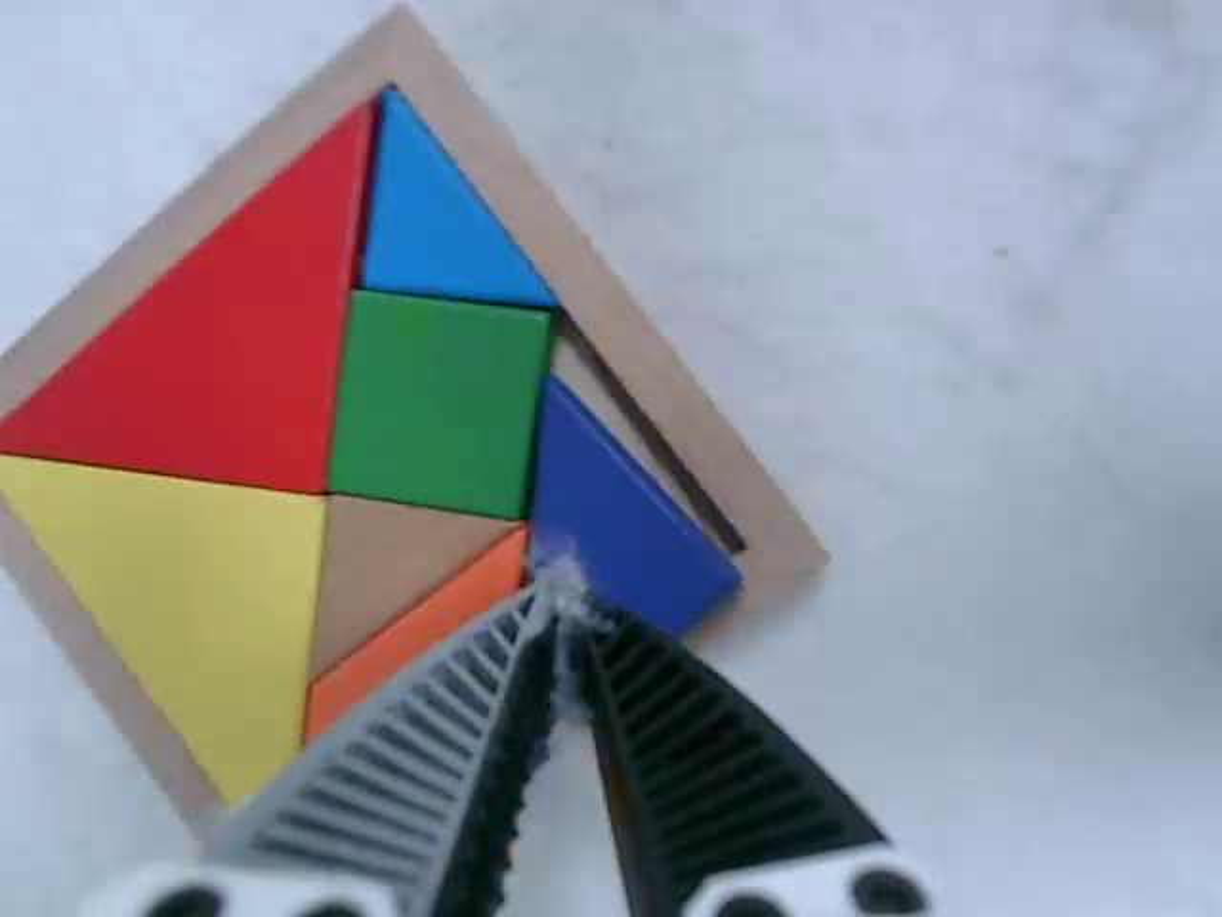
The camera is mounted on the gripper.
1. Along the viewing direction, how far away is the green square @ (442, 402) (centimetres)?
14
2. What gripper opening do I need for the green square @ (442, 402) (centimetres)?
3
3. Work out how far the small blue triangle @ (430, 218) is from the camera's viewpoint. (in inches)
6
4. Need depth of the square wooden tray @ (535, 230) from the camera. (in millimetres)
142
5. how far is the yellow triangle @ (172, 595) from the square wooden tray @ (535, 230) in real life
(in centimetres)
9
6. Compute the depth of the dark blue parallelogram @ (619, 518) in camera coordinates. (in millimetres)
143
